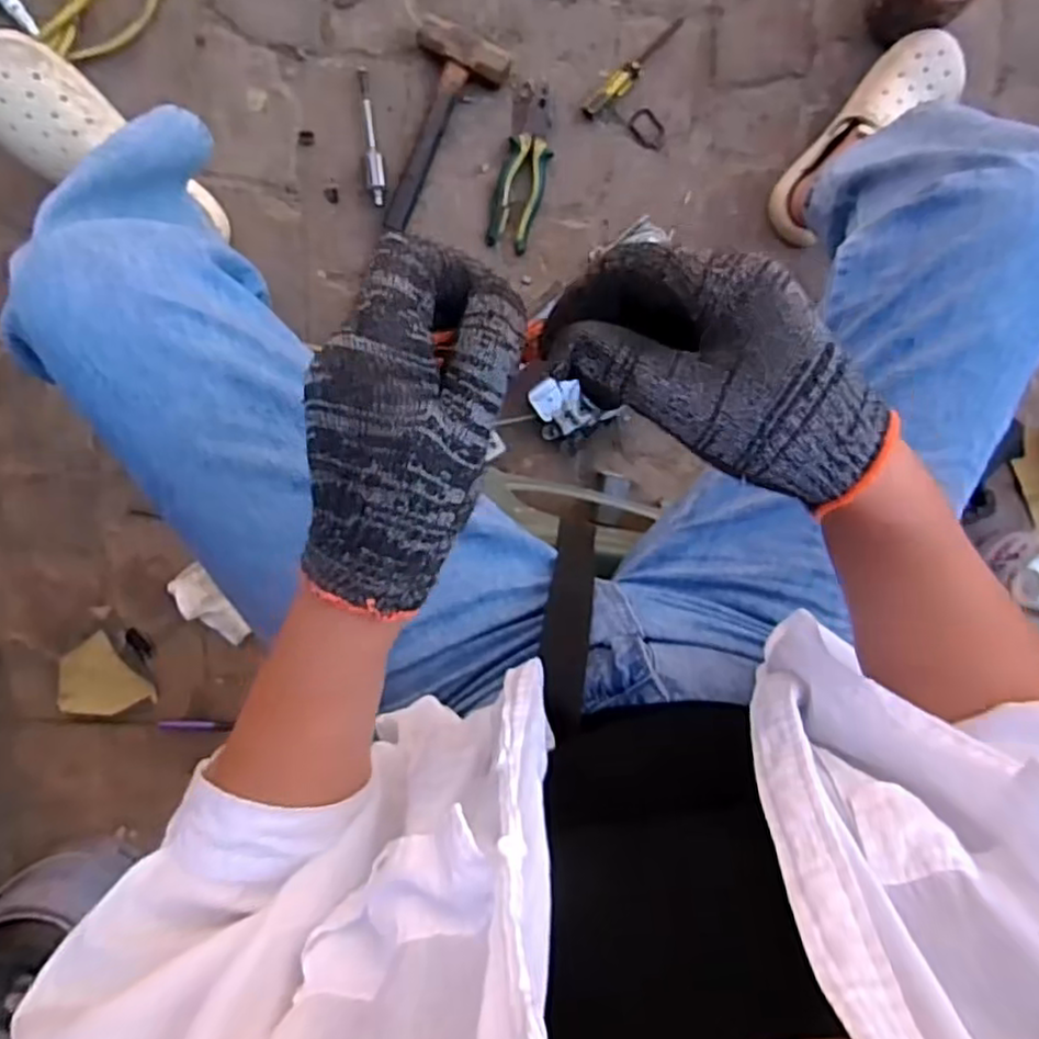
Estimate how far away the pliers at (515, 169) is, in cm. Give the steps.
Opposite edges: (531, 84), (493, 249)
True span across the view: about 19.8 cm
Apparent span = sqrt((531 - 493)^2 + (249 - 84)^2) = 169 px
Focal length: about 750 px
Distance from the camera = focal length * true span / apparent span = 750 * 19.8 / 169 = 87.9 cm
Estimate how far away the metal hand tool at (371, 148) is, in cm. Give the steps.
Opposite edges: (365, 70), (378, 209)
True span across the view: about 15.8 cm
Apparent span = sqrt((378 - 365)^2 + (209 - 70)^2) = 140 px
Distance from the camera = focal length * true span / apparent span = 750 * 15.8 / 140 = 84.6 cm
